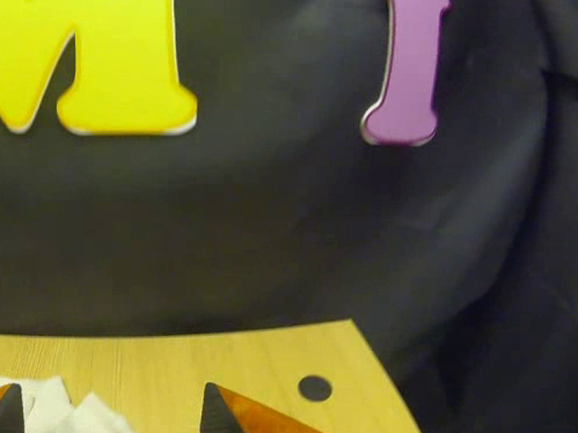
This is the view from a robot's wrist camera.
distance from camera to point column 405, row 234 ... 56.8 cm
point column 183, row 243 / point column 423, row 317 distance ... 53.5 cm
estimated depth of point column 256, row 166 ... 41.0 cm
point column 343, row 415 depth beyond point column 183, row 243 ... 9.7 cm
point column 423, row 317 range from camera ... 70.2 cm
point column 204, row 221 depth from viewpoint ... 41.4 cm
